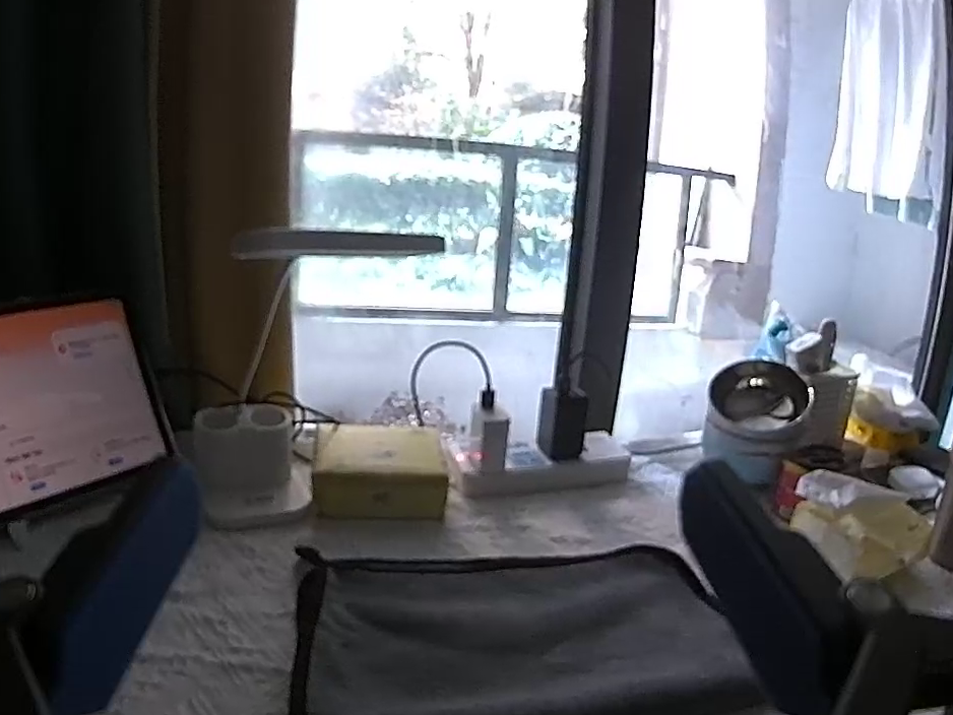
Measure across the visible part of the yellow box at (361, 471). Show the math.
Physical size: about 11.6 cm
Opposite edges: (313, 471), (448, 472)
Size in the image = sqrt((448 - 313)^2 + (472 - 471)^2) = 135 px
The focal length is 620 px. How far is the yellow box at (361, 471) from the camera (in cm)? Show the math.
Depth = focal length * physical size / size in the image = 620 * 11.6 / 135 = 53.3 cm
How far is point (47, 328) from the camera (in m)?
0.474
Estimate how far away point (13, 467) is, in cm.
41.0
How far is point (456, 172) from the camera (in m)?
0.747
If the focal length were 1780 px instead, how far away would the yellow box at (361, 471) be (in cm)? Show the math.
Depth = focal length * physical size / size in the image = 1780 * 11.6 / 135 = 152.9 cm
